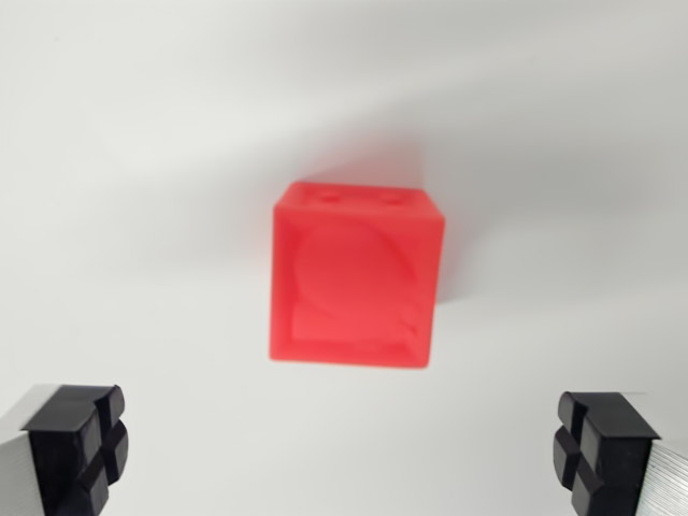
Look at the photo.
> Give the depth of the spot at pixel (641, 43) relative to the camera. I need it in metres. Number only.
0.201
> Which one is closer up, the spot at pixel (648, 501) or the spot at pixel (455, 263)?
spot at pixel (648, 501)
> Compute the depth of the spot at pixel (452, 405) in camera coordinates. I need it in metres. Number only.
0.249
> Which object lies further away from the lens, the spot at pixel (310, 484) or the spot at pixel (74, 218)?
spot at pixel (310, 484)
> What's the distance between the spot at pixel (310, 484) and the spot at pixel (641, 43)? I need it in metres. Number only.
0.234
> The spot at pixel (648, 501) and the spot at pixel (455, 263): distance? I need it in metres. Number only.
0.145
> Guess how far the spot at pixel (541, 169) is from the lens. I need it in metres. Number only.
0.216
